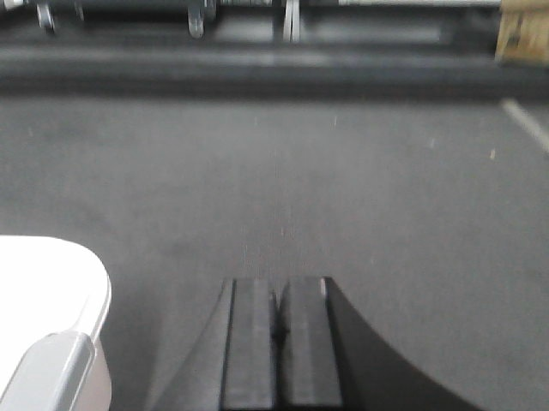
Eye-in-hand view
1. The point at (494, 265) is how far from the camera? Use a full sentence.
The point at (494, 265) is at a depth of 51.2 centimetres.
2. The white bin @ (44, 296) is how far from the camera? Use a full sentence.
The white bin @ (44, 296) is at a depth of 29.4 centimetres.
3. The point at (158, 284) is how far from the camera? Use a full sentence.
The point at (158, 284) is at a depth of 48.6 centimetres.
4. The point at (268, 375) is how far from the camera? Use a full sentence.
The point at (268, 375) is at a depth of 7.8 centimetres.
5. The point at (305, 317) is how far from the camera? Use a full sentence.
The point at (305, 317) is at a depth of 9.5 centimetres.
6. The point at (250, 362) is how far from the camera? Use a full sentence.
The point at (250, 362) is at a depth of 8.1 centimetres.
